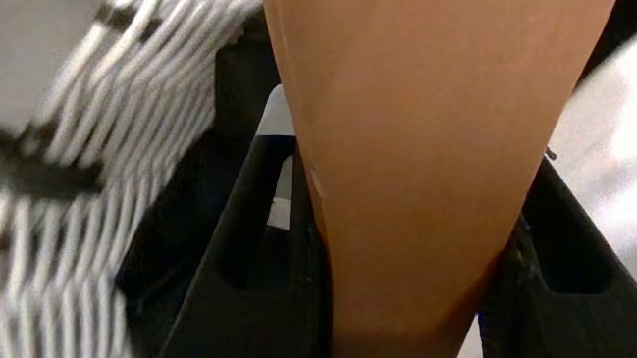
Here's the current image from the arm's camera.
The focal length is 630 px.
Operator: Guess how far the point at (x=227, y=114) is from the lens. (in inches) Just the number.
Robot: 8.0
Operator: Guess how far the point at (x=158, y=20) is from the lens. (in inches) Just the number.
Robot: 6.4
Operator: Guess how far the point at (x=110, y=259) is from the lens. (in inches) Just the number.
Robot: 8.8
